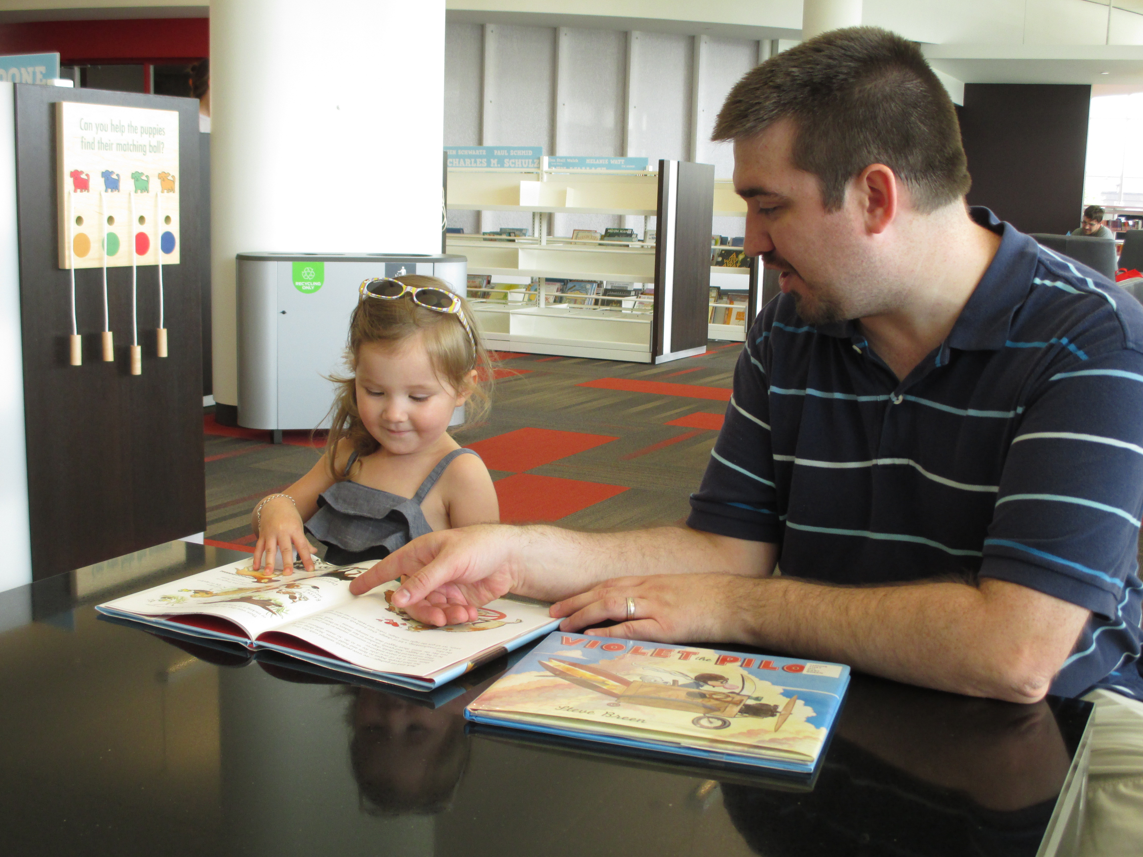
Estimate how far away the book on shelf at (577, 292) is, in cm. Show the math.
Edges: (559, 290), (597, 292)
Physical span: about 31.9 cm
Apparent span = sqrt((597 - 559)^2 + (292 - 290)^2) = 38 px
Focal length: about 1010 px
Depth = focal length * physical span / apparent span = 1010 * 31.9 / 38 = 847.9 cm
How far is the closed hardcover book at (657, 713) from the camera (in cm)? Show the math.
Edges: (502, 677), (834, 723)
Physical span: about 24.8 cm
Apparent span = sqrt((834 - 502)^2 + (723 - 677)^2) = 335 px
Depth = focal length * physical span / apparent span = 1010 * 24.8 / 335 = 74.8 cm
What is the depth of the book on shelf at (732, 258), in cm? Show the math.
Edges: (711, 257), (749, 259)
Physical span: about 34.9 cm
Apparent span = sqrt((749 - 711)^2 + (259 - 257)^2) = 38 px
Depth = focal length * physical span / apparent span = 1010 * 34.9 / 38 = 927.6 cm
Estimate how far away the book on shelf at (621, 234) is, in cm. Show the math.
Edges: (600, 238), (638, 239)
Physical span: about 30.2 cm
Apparent span = sqrt((638 - 600)^2 + (239 - 238)^2) = 38 px
Depth = focal length * physical span / apparent span = 1010 * 30.2 / 38 = 802.7 cm
